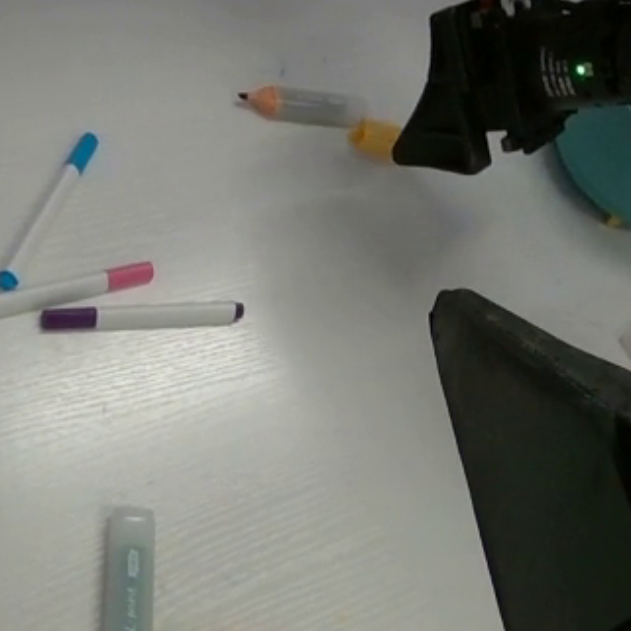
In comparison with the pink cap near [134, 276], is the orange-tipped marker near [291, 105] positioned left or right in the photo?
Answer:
Right
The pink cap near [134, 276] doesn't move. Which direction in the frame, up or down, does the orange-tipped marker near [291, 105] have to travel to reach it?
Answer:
Down
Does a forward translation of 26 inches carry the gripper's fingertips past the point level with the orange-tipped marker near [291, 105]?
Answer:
Yep
